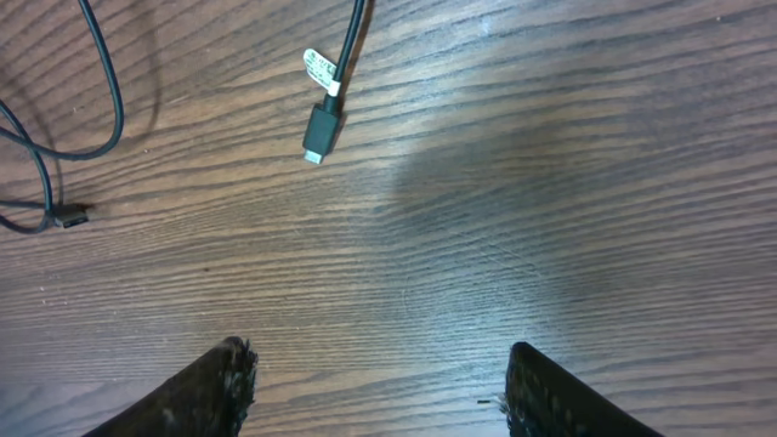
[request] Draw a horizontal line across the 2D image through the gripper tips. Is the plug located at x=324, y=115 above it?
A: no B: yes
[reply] B
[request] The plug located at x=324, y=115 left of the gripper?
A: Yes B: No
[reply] A
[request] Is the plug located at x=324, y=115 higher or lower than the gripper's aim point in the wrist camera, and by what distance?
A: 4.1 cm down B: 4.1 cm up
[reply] B
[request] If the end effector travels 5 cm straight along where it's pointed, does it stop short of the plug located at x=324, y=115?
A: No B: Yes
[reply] B
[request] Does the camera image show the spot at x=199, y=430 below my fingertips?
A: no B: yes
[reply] B
